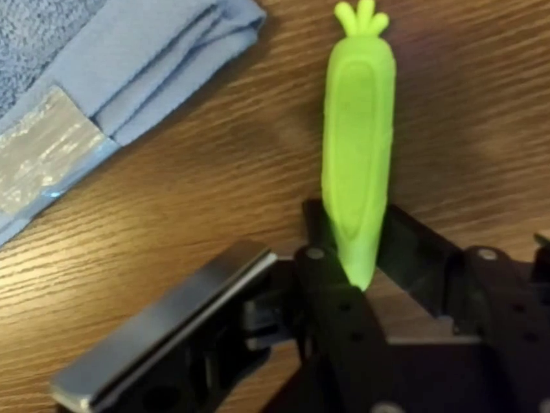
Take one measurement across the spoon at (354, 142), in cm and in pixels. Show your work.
Actual span ~ 2.0 cm
Edge pixels: (322, 141), (391, 145)
Apparent span = sqrt((391 - 322)**2 + (145 - 141)**2) = 69 px
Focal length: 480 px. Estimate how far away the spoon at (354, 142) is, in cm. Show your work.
Distance = focal length * actual span / apparent span = 480 * 2.0 / 69 = 13.9 cm
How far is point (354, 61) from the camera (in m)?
0.134
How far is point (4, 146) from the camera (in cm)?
15.6
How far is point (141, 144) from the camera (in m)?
0.166
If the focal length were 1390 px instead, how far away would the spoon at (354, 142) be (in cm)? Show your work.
Distance = focal length * actual span / apparent span = 1390 * 2.0 / 69 = 40.3 cm
